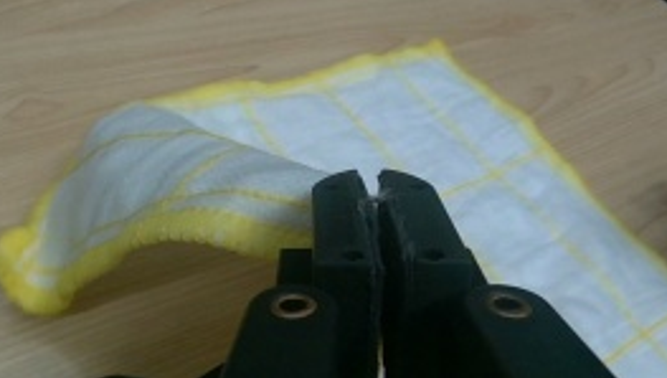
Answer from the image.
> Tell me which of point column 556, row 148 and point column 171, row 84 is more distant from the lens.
Point column 556, row 148.
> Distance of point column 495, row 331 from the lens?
0.066 m.
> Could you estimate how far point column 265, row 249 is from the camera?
0.120 m.
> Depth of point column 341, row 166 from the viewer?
0.241 m.
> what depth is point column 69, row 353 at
0.160 m.
